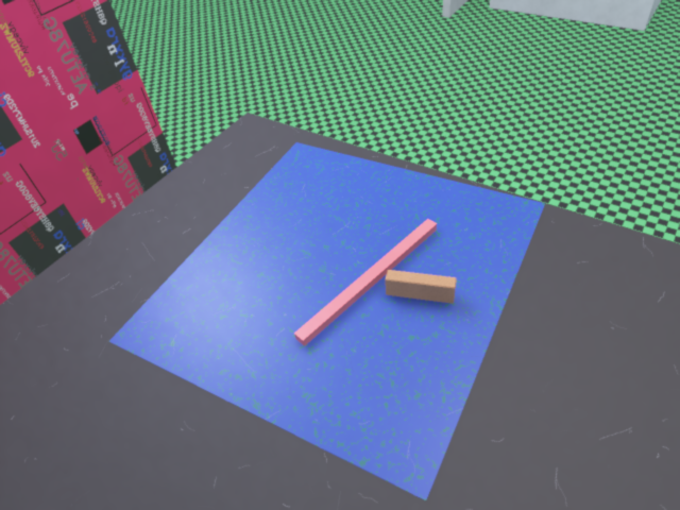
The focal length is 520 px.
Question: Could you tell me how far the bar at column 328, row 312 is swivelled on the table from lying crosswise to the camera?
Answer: 45 deg.

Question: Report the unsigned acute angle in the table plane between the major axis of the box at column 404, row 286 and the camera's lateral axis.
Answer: 14 deg.

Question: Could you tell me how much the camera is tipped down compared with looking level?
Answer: 47 deg.

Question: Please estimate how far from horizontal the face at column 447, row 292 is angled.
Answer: 89 deg.

